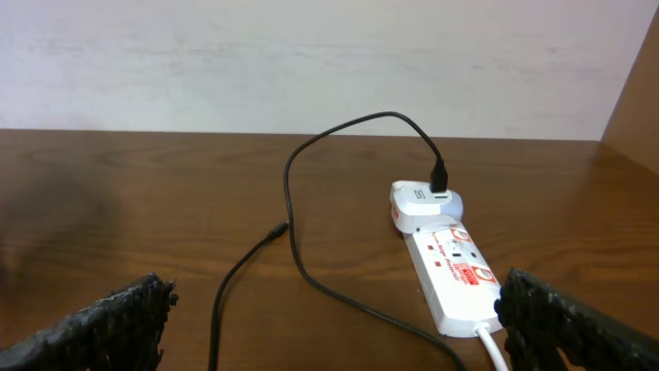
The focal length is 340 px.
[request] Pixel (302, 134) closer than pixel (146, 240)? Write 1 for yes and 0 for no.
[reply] 0
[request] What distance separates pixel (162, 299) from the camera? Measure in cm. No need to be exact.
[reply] Roughly 9cm
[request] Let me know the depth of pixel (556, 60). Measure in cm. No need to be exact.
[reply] Roughly 56cm
